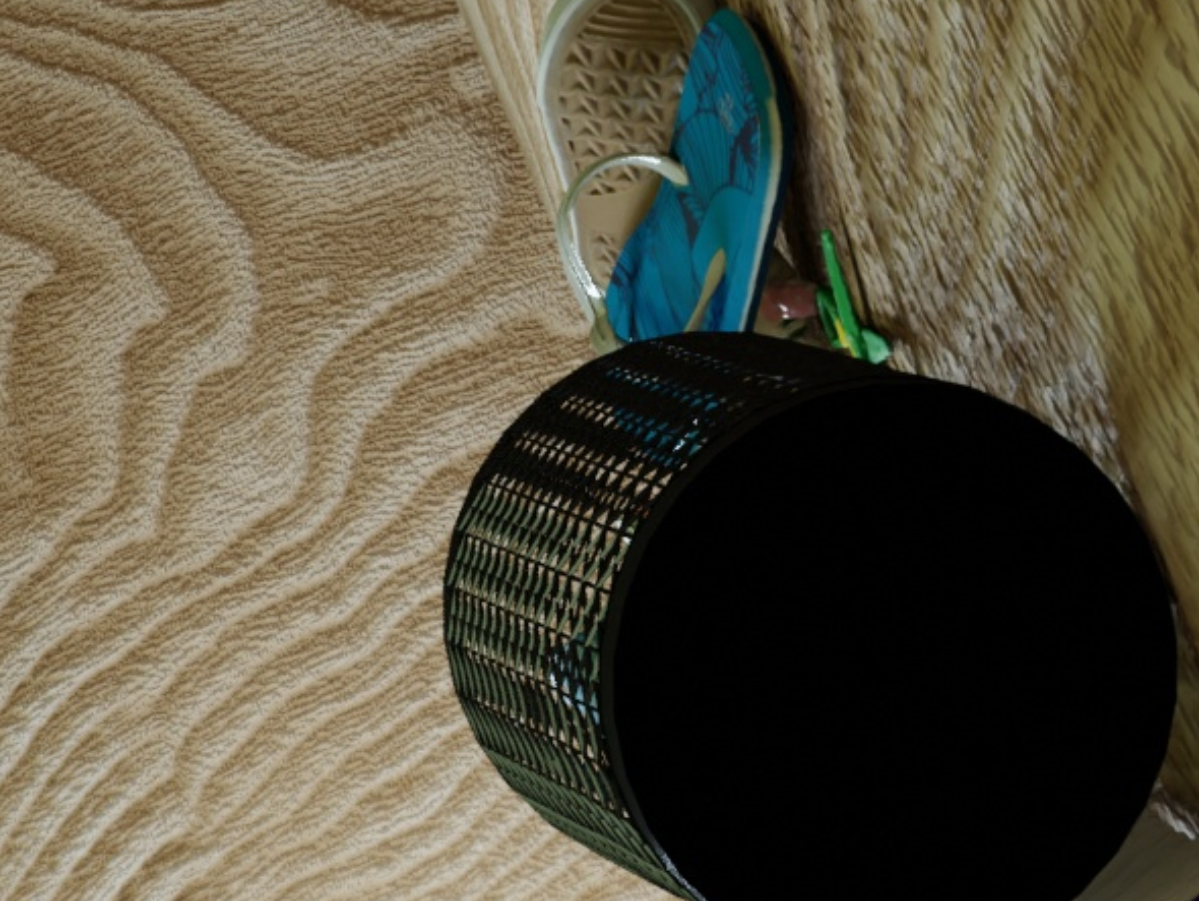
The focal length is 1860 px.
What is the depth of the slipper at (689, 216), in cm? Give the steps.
Edges: (718, 10), (643, 343)
Actual size parallel to the image plane ≈ 15.8 cm
Size in pixels = √((718 − 643)² + (343 − 10)²) = 341 px
Distance = focal length × actual size ÷ size in pixels = 1860 × 15.8 ÷ 341 = 86.2 cm
